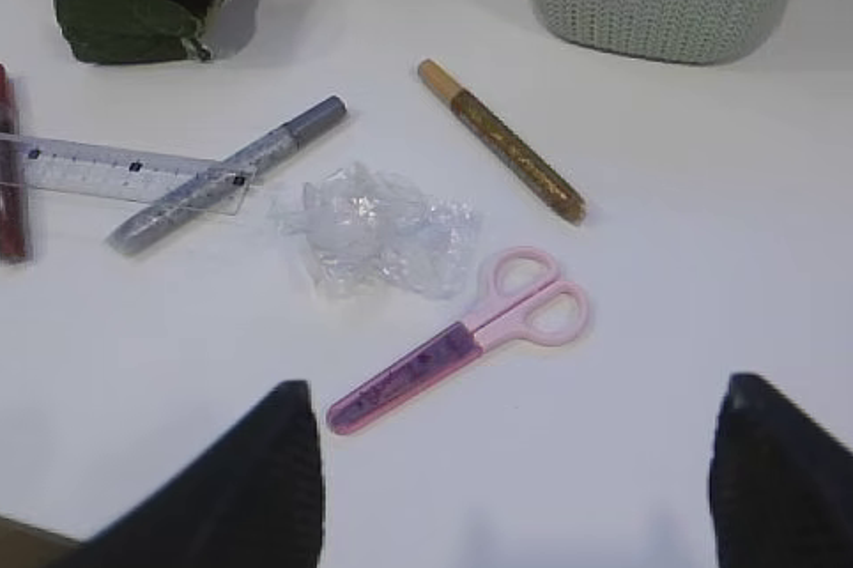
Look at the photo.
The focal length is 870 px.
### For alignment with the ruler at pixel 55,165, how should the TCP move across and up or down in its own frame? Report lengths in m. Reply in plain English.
The alignment correction needed for the ruler at pixel 55,165 in the gripper's own frame is 0.211 m left and 0.074 m down.

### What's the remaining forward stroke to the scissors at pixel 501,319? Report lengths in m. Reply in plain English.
Still 0.229 m.

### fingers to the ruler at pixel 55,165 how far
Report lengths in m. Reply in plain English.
The ruler at pixel 55,165 is 0.369 m away.

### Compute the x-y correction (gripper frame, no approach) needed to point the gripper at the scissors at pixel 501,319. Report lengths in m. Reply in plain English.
Move the gripper 0.002 m left and 0.124 m down.

